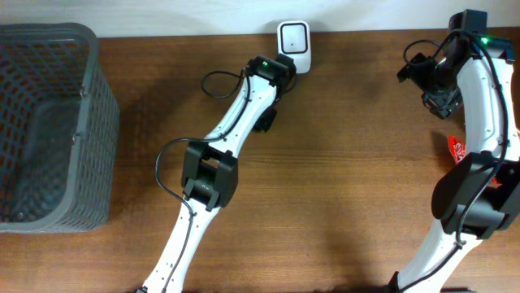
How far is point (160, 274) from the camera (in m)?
0.68
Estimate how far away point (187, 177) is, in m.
0.67
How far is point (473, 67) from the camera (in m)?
0.57
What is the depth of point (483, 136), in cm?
50.5
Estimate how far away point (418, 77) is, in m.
0.77
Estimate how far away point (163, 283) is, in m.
0.68
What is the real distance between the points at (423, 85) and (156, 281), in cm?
65.0
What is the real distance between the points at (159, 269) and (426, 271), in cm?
46.5
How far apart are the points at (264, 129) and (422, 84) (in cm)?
35.6
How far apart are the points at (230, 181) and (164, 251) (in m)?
0.19
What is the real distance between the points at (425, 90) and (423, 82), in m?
0.02
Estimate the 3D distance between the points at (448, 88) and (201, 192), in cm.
50.6
